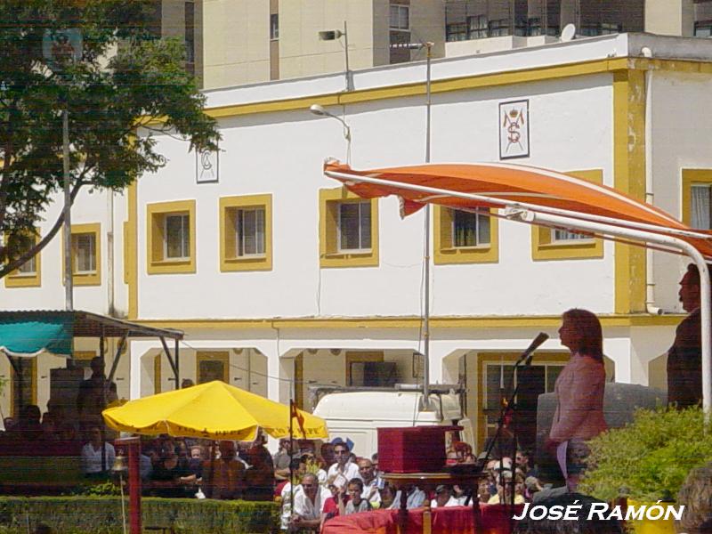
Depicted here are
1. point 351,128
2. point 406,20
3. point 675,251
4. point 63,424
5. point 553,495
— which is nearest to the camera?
point 553,495

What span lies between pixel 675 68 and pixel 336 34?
4.66m

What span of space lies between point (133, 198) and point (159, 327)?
682 mm

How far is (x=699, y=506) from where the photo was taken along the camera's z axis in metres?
1.93

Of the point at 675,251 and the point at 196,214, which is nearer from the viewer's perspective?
the point at 675,251

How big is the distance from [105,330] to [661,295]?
3657mm

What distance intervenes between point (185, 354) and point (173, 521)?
27.5 feet

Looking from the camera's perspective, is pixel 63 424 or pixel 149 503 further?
pixel 63 424

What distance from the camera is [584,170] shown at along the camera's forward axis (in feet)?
37.1

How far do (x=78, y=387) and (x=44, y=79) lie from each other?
1597 mm

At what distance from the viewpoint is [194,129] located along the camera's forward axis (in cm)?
1153

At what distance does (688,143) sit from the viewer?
11.3 m

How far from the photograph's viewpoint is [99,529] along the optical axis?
6.44 meters

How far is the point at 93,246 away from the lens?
14947mm

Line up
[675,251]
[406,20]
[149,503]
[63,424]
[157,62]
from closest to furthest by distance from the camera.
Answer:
1. [675,251]
2. [149,503]
3. [63,424]
4. [157,62]
5. [406,20]

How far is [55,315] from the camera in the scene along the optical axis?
759cm

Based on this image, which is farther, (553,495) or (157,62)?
(157,62)

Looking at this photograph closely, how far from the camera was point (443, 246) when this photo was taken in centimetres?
1250

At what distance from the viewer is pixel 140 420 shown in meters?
7.40

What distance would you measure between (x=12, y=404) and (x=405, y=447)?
8508 millimetres

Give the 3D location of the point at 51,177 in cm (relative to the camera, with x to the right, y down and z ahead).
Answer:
(-112, -33, 1027)

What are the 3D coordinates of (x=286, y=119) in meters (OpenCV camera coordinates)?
(-0.33, -0.70, 13.37)

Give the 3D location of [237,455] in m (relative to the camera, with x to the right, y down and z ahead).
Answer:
(-0.34, 0.53, 7.94)
